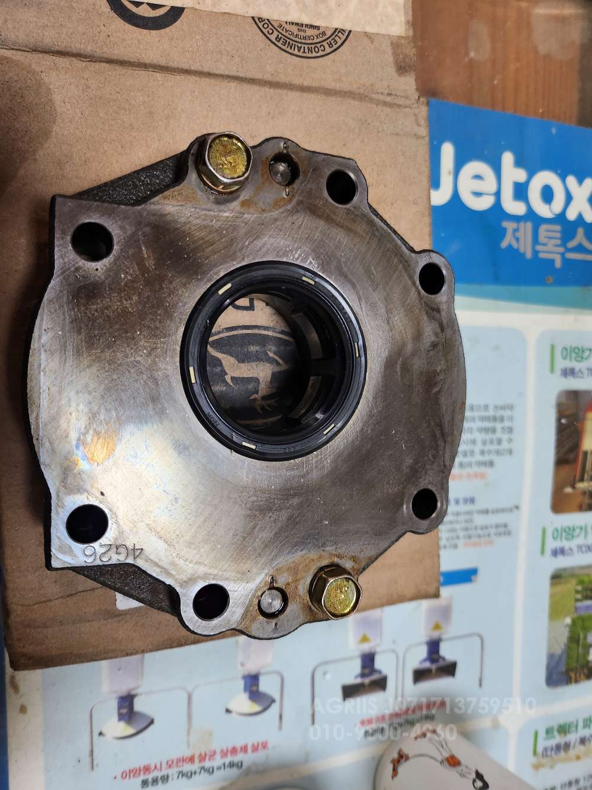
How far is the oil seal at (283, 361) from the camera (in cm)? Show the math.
Edges: (272, 262), (272, 461)
Real size ≈ 6.6 cm
Apparent size = 461 − 262 = 199 px
Focal length ≈ 550 px
Depth = focal length × real size / apparent size = 550 × 6.6 / 199 = 18.2 cm
